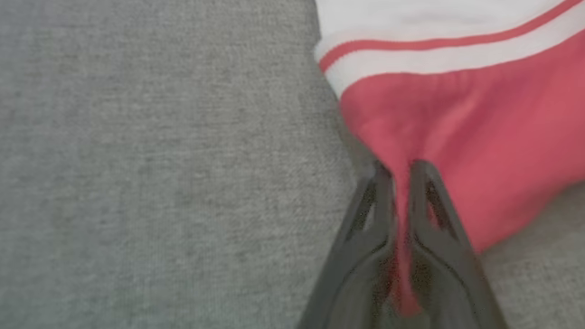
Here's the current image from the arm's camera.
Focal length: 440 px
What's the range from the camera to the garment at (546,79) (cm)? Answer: Close to 12.1 centimeters.
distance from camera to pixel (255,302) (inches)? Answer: Depth: 3.6 inches.
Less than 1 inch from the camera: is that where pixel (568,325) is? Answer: no
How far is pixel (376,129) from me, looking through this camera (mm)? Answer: That's 105 millimeters.
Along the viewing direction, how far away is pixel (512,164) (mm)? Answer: Approximately 104 millimeters.
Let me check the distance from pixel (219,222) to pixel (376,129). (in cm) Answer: Estimated: 4.1 centimeters.
